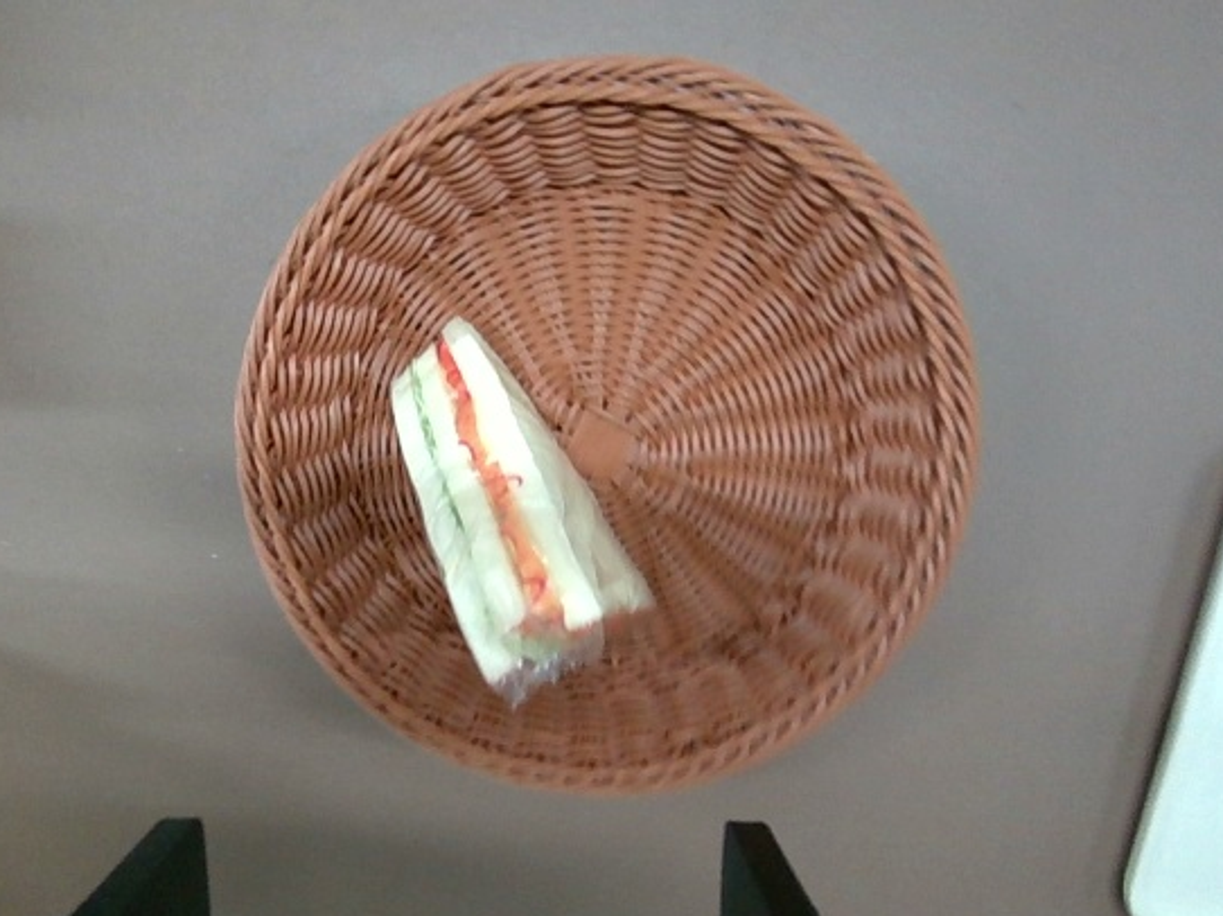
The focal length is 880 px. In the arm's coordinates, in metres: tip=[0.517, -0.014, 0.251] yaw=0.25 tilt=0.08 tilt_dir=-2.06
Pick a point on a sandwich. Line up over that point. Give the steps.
Sandwich: at (511, 531)
Spot straight below the gripper: (517, 623)
Error right in the image: about -0.004 m
Error up in the image: about 0.027 m
Image right, in the arm's axes = (cos(yaw), sin(yaw)) = (cos(0.25), sin(0.25)) = (0.969, 0.247)
Image up, in the arm's axes = (-sin(yaw), cos(yaw)) = (-0.247, 0.969)
Move = error right * image right + error up * image up = -0.004 * (0.969, 0.247) + 0.027 * (-0.247, 0.969) = (-0.011, 0.025) m
New position = tip + move = (0.517, -0.014) + (-0.011, 0.025) = (0.506, 0.011) m
Distance to move = sqrt((-0.011)^2 + 0.025^2) = 0.027 m
Lined up already (within 0.02 m)? 0.027 >= 0.02, so no
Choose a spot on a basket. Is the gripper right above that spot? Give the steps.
Basket: at (824, 271)
Spot straight below the gripper: (517, 623)
Error right in the image: about 0.119 m
Error up in the image: about 0.119 m
Image right, in the arm's axes = (cos(yaw), sin(yaw)) = (cos(0.25), sin(0.25)) = (0.969, 0.247)
Image up, in the arm's axes = (-sin(yaw), cos(yaw)) = (-0.247, 0.969)
Move = error right * image right + error up * image up = 0.119 * (0.969, 0.247) + 0.119 * (-0.247, 0.969) = (0.086, 0.145) m
New position = tip + move = (0.517, -0.014) + (0.086, 0.145) = (0.603, 0.131) m
Distance to move = sqrt(0.086^2 + 0.145^2) = 0.169 m
Lined up (within 0.02 m)? 0.169 >= 0.02, so no
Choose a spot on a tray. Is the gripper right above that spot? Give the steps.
Tray: at (1199, 813)
Spot straight below the gripper: (517, 623)
Error right in the image: about 0.329 m
Error up in the image: about -0.138 m
Image right, in the arm's axes = (cos(yaw), sin(yaw)) = (cos(0.25), sin(0.25)) = (0.969, 0.247)
Image up, in the arm's axes = (-sin(yaw), cos(yaw)) = (-0.247, 0.969)
Move = error right * image right + error up * image up = 0.329 * (0.969, 0.247) + (-0.138) * (-0.247, 0.969) = (0.353, -0.052) m
New position = tip + move = (0.517, -0.014) + (0.353, -0.052) = (0.870, -0.066) m
Distance to move = sqrt(0.353^2 + (-0.052)^2) = 0.357 m
Lined up (within 0.02 m)? 0.357 >= 0.02, so no
